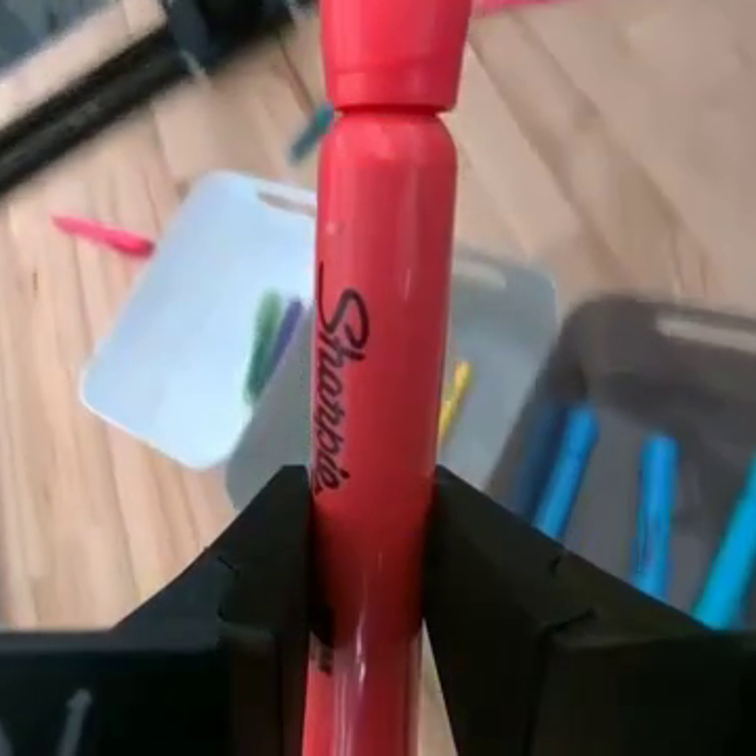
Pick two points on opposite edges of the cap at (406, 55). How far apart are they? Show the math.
True size: about 1.7 cm
Edges: (324, 55), (460, 55)
Size in the image = 460 - 324 = 136 px
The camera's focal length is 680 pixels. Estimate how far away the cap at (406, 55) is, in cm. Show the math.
Depth = focal length * true size / size in the image = 680 * 1.7 / 136 = 8.5 cm
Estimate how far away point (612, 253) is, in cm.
45.2
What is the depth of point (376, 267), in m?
0.084
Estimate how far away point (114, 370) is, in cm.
47.9
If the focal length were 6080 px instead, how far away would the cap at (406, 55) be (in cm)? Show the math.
Depth = focal length * true size / size in the image = 6080 * 1.7 / 136 = 76.0 cm
